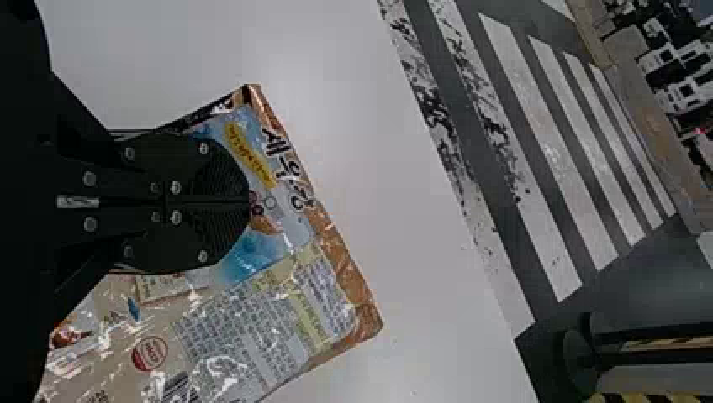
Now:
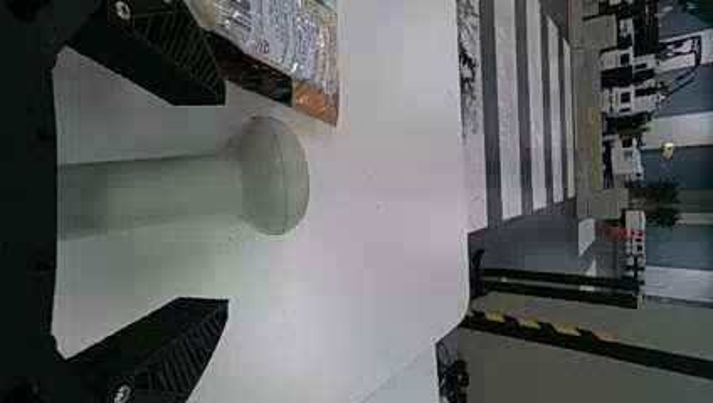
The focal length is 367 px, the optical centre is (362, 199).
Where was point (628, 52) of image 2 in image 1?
[667, 49]
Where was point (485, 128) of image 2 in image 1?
[539, 184]
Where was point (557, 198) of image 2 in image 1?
[655, 223]
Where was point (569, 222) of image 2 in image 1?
[682, 241]
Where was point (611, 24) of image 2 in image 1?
[634, 32]
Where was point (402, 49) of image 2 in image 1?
[391, 243]
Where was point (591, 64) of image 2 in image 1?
[630, 76]
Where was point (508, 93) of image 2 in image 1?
[550, 138]
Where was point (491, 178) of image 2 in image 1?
[567, 231]
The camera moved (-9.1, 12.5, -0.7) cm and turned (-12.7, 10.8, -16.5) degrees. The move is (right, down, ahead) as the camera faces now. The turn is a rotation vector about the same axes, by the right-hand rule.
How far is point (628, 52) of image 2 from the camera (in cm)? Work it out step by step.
Match in image 1: (667, 49)
Lens distortion: small
Without the rotation = (667, 49) rotated by (12.7, -10.8, 16.5) degrees = (623, 57)
Parallax in x = 623 - 628 = -5 px, too small to triangulate
Depth: about 719.2 cm
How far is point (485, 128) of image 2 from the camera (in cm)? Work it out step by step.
Match in image 1: (539, 184)
Lens distortion: small
Without the rotation = (539, 184) rotated by (12.7, -10.8, 16.5) degrees = (472, 145)
Parallax in y = 145 - 128 = 17 px
Pixels from centre = 145 - 199 = -54 px
Depth = (focal length * move down - pixels from centre * move ahead) / parallax = (367 * 12.5 - (-54) * (-0.7)) / 17 = (4587.5 - 37.8) / 17 = 4549.7 / 17 = 267.6 cm
